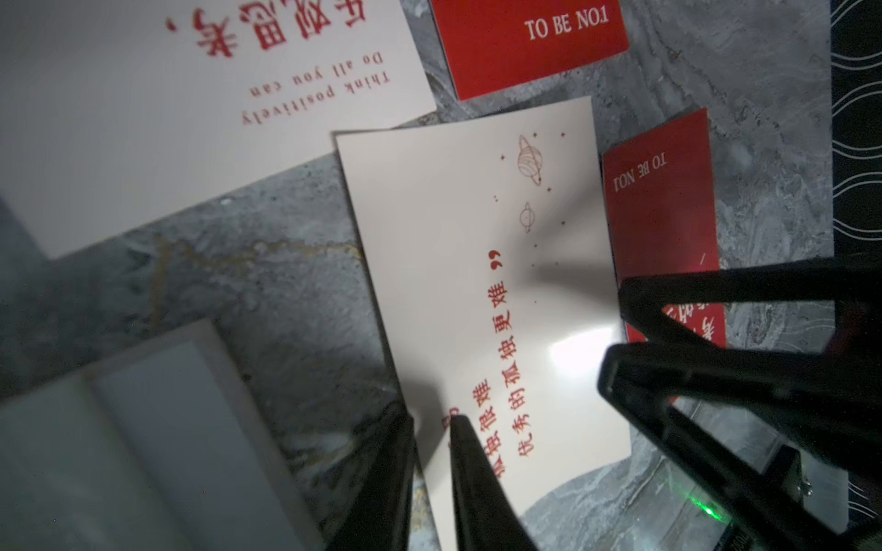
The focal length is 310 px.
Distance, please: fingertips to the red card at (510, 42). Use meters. 0.124m.
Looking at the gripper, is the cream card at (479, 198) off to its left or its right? Right.
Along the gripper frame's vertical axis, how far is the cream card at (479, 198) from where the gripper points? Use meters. 0.059m up.
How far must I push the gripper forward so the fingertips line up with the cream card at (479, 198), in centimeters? 4.0cm.
